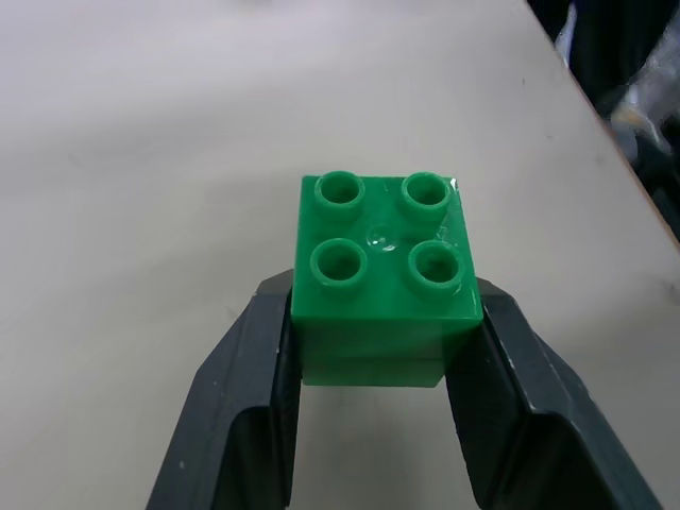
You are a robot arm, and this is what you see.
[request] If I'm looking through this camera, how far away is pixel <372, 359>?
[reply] approximately 81mm
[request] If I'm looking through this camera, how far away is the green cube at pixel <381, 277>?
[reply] approximately 72mm
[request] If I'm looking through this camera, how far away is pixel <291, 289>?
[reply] approximately 77mm
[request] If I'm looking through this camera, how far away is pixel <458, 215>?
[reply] approximately 79mm
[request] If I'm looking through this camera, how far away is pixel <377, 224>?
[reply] approximately 77mm
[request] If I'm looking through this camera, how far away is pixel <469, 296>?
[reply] approximately 71mm
